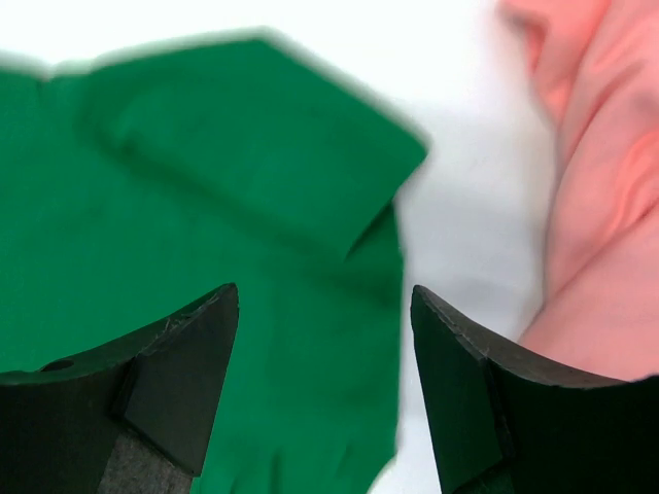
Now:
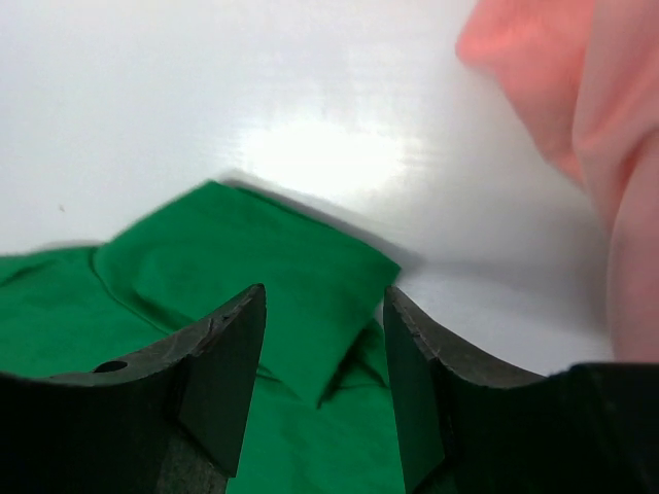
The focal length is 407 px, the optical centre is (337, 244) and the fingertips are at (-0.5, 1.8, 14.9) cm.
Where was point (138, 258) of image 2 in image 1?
[131, 96]
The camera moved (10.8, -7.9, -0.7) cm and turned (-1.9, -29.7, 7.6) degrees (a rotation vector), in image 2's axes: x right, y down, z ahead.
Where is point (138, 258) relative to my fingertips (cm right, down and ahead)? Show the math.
Same point in image 1: (131, 96)
Lens distortion: small
Corrected for the turn = (131, 96) rotated by (1.9, 29.7, -7.6) degrees = (340, 111)
Shift in x = 340 - 138 = 202 px
Pixels from centre = 340 - 337 = 3 px
Depth = (focal length * move right - pixels from centre * move ahead) / shift = (407 * 10.8 - 3 * (-0.7)) / 202 = (4395.6 - (-2.1)) / 202 = 4397.7 / 202 = 21.8 cm
Right of the camera = (x - centre x) * depth / focal length = (138 - 337) * 21.8 / 407 = -10.7 cm
Down from the camera = (y - centre y) * depth / focal length = (258 - 244) * 21.8 / 407 = 0.7 cm
Offset = (right, down, depth) - fingertips = (-10.7, 0.7, 21.8) - (-0.5, 1.8, 14.9) = (-10.2, -1.1, 6.9) cm
Is that point where the fingertips would close? no
